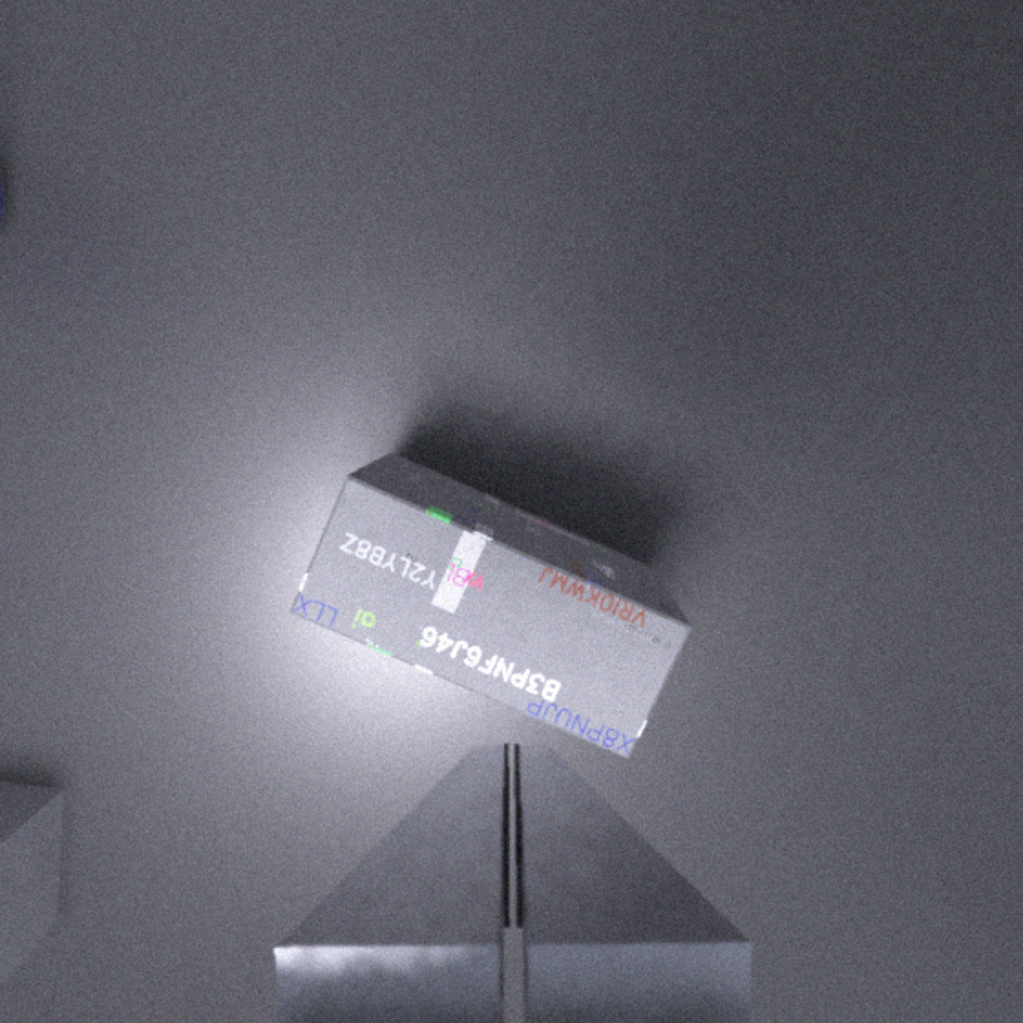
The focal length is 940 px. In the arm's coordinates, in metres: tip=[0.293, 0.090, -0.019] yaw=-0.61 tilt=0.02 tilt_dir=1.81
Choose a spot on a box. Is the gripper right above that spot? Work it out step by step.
Box: at (494, 601)
Spot straight below the gripper: (516, 645)
Offset right in the picture ≈ -0.005 m
Offset up in the picture ≈ 0.011 m
Picture right, in the arm's axes = (cos(yaw), sin(yaw)) = (cos(-0.61), sin(-0.61)) = (0.820, -0.573)
Picture up, in the arm's axes = (-sin(yaw), cos(yaw)) = (0.573, 0.820)
Move = offset right × picture right + offset up × picture up = -0.005 × (0.820, -0.573) + 0.011 × (0.573, 0.820) = (0.002, 0.012) m
Goal = tip + move = (0.293, 0.090) + (0.002, 0.012) = (0.295, 0.102) m
Length of the move = √(0.002² + 0.012²) = 0.012 m
Lined up (within 0.02 m)? 0.012 < 0.02, so yes
